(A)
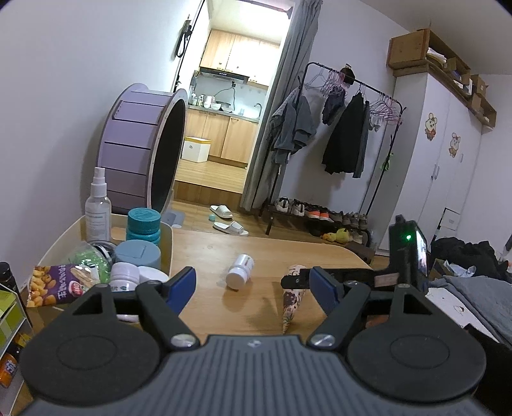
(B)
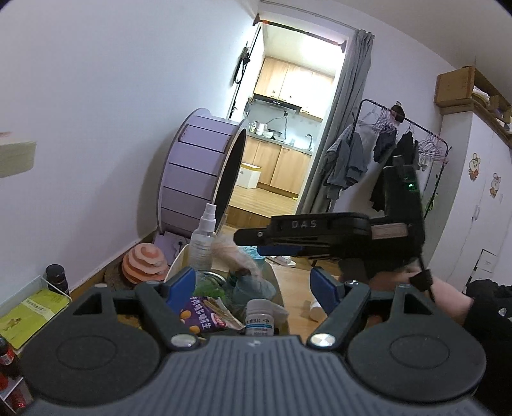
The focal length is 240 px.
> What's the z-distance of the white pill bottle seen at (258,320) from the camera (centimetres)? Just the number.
20.2
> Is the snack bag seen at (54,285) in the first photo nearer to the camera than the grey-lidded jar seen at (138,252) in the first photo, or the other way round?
snack bag
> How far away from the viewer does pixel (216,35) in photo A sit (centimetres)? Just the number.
302.0
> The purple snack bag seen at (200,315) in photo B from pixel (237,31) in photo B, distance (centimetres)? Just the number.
211.0
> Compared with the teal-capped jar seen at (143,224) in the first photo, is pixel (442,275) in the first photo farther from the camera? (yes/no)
Yes
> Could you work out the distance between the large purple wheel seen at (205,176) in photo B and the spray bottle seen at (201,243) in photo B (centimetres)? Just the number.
77.4
